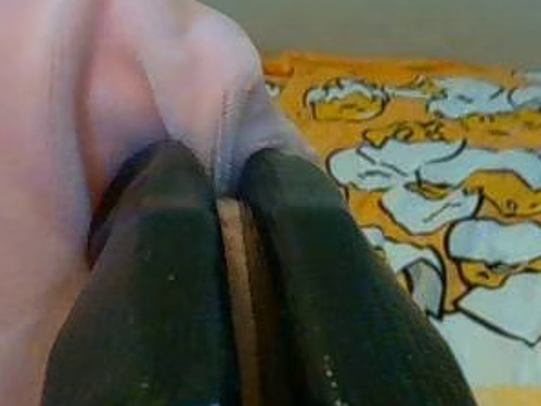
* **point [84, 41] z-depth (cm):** 10.0
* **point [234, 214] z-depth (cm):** 8.7
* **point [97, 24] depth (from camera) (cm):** 10.1
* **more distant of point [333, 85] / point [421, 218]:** point [333, 85]
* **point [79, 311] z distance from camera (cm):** 6.8
